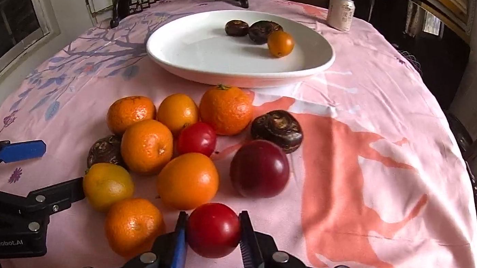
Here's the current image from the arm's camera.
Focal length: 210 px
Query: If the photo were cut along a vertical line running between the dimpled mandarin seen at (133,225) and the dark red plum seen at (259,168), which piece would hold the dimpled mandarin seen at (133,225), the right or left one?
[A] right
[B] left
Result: [B]
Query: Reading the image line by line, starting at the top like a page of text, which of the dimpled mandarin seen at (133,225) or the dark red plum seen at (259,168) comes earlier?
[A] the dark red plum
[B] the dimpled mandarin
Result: [A]
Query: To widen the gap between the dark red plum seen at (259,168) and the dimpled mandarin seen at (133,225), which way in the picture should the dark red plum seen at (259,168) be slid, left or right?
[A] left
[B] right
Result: [B]
